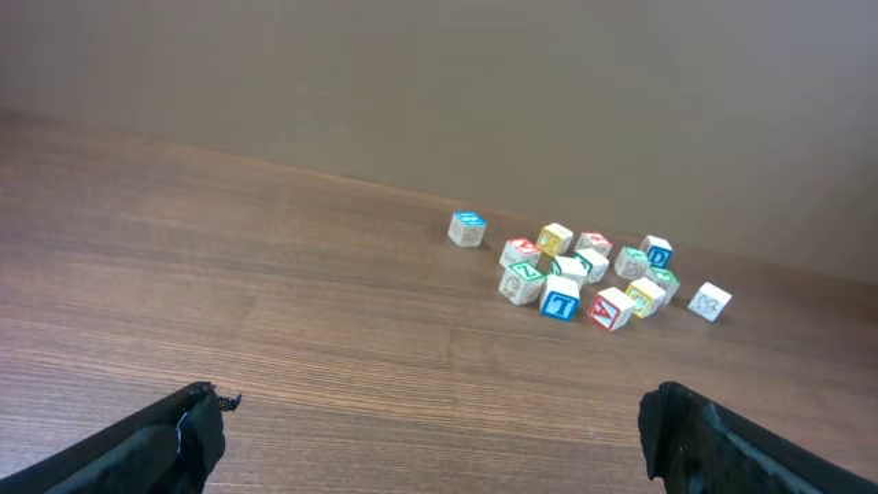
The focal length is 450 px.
> How far is the pale cube at pixel column 468, row 227 laterally from where the fingertips are? Report lengths in centimeters. A rough figure will do. Spell it out.
Right three centimetres
